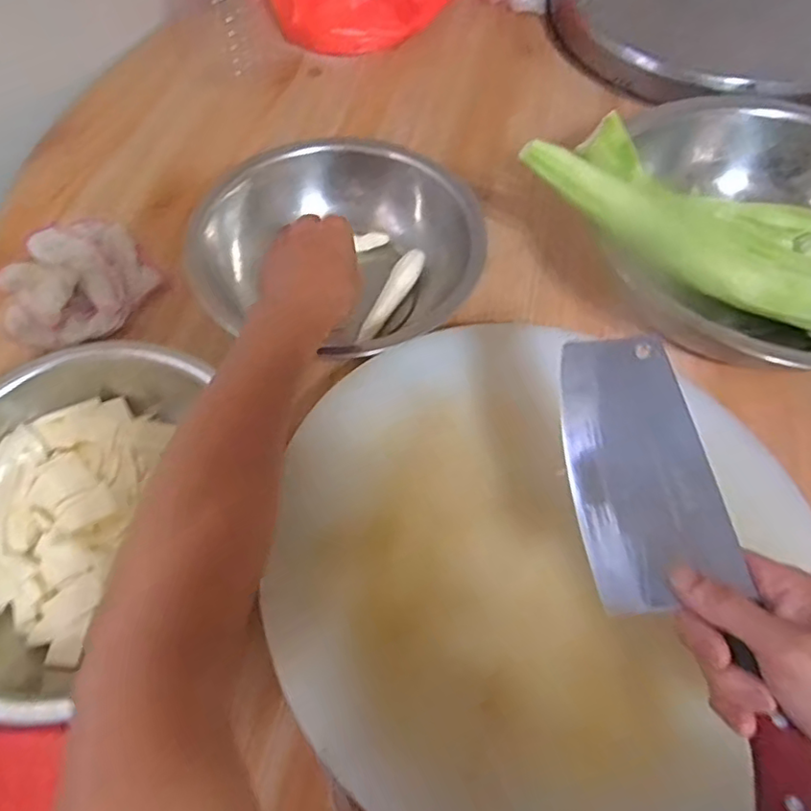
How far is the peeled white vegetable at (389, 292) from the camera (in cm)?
58.5
